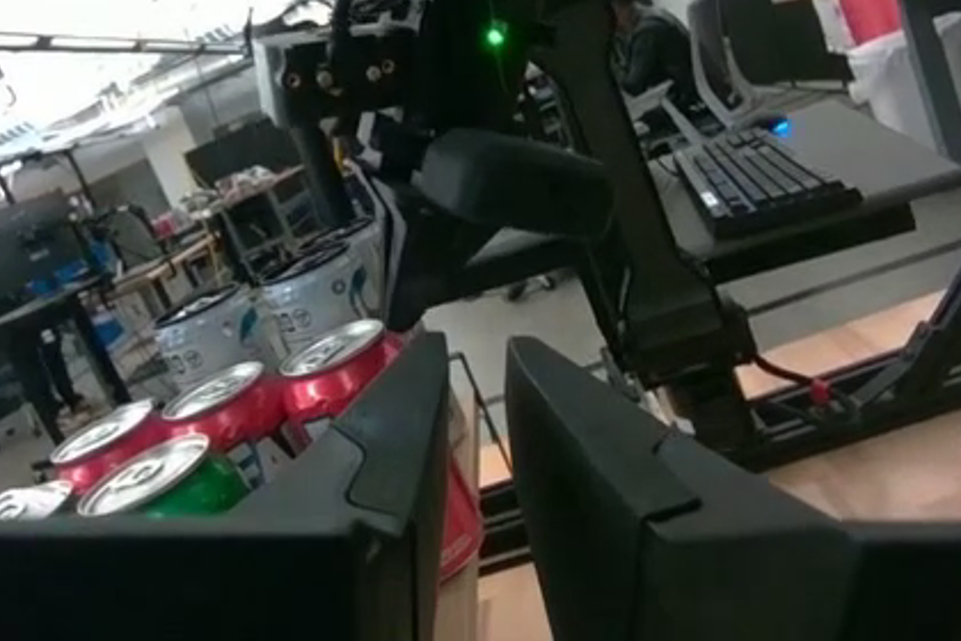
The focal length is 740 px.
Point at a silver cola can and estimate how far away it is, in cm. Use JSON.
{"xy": [211, 339], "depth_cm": 40.1}
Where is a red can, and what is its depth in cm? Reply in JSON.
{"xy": [131, 431], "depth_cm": 36.1}
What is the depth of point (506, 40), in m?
0.293
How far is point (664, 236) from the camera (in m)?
0.542
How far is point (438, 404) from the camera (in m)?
0.080
